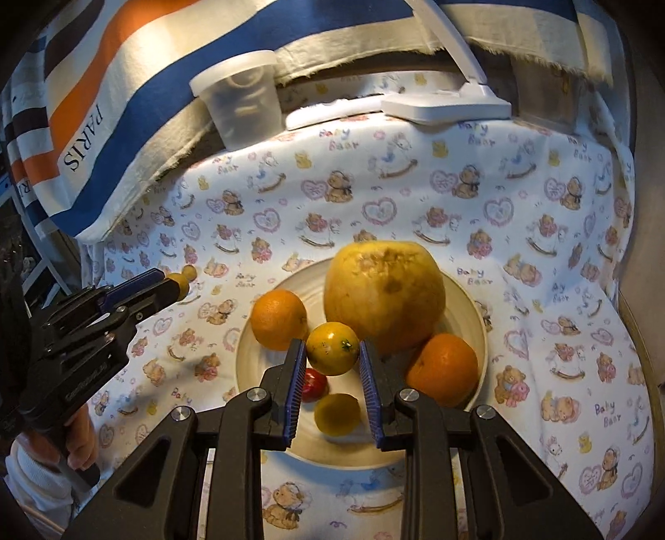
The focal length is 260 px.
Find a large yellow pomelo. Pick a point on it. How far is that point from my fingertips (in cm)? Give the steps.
Where the fingertips would meet: at (334, 350), depth ≈ 12.9 cm
Large yellow pomelo: at (384, 289), depth ≈ 13.8 cm
Forward = object depth - fingertip depth = 13.8 - 12.9 = 0.9 cm
Right of the fingertips ≈ 2.7 cm
Down from the fingertips ≈ -3.1 cm
Distance = √(forward² + right² + down²) = √(0.9² + 2.7² + (-3.1)²) = 4.2 cm
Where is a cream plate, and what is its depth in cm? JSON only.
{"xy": [354, 450], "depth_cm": 13.5}
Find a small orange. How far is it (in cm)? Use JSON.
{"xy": [278, 319], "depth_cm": 18.4}
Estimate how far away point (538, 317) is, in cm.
20.4
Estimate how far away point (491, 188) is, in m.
0.208
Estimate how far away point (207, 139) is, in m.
0.274
